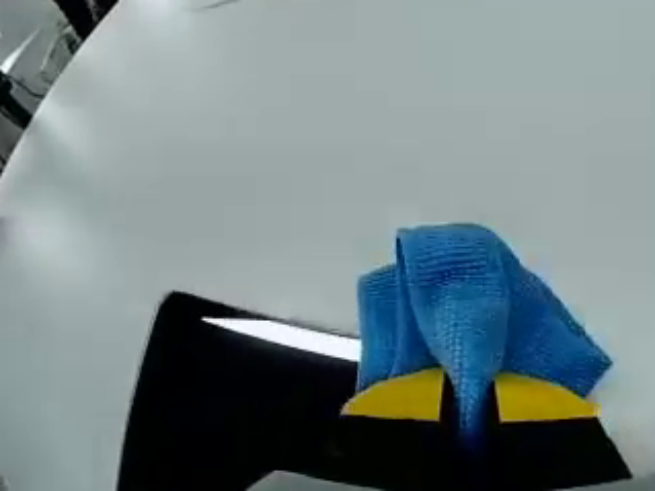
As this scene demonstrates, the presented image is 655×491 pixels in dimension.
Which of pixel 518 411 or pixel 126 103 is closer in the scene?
pixel 518 411

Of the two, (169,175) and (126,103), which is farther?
(126,103)

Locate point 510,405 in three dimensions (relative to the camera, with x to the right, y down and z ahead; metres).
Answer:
(0.039, 0.038, 0.088)

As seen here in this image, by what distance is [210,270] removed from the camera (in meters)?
0.256

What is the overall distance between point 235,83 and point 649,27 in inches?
12.40

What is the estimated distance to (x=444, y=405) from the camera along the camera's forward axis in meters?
0.093

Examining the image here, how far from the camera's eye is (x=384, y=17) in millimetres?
292

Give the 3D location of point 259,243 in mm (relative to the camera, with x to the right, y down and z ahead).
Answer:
(-39, 0, 246)

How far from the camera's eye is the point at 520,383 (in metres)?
0.096

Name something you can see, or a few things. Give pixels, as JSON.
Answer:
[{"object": "mirror", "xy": [257, 403]}]

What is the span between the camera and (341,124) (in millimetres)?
258

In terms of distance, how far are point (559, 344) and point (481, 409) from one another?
32 millimetres

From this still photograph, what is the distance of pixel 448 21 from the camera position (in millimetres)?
260

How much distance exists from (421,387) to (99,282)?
29.4cm

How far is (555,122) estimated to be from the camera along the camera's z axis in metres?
0.192

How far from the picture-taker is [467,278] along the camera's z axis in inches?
4.36

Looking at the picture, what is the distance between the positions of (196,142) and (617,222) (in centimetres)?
29.2

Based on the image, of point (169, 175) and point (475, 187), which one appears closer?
point (475, 187)
